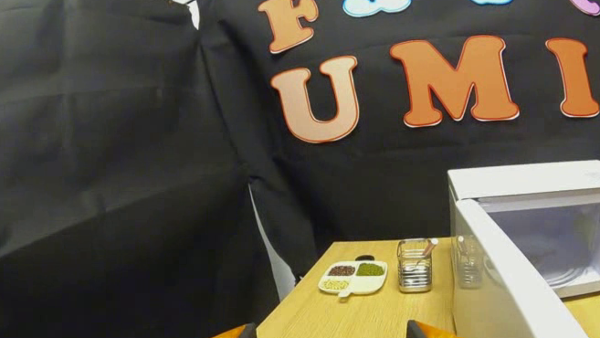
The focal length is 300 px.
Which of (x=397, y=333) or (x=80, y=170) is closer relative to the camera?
(x=397, y=333)

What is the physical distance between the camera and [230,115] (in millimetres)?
1122

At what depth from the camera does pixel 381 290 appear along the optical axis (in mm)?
581

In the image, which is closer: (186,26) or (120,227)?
(120,227)

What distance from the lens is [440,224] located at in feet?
2.83

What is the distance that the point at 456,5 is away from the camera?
710 mm

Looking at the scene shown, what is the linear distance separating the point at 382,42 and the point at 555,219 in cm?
75.9

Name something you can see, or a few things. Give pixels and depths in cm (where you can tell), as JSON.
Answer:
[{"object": "wire holder", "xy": [415, 264]}, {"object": "divided white dish", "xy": [352, 278], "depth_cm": 63.5}, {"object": "white microwave oven", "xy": [563, 234]}]

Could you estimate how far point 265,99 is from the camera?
108.2cm

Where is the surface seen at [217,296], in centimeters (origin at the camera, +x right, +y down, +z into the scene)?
(-29.0, 48.0, 87.9)

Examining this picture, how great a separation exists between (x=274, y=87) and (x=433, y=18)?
61.4 centimetres

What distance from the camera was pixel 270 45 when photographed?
100.6 cm

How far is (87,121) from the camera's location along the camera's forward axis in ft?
2.09

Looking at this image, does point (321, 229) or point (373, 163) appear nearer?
point (373, 163)

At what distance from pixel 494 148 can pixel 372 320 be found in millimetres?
671

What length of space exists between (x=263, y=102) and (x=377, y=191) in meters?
0.56

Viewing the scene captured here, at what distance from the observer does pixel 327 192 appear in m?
1.04

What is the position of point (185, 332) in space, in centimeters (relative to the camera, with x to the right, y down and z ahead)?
(-37.0, 55.5, 72.1)
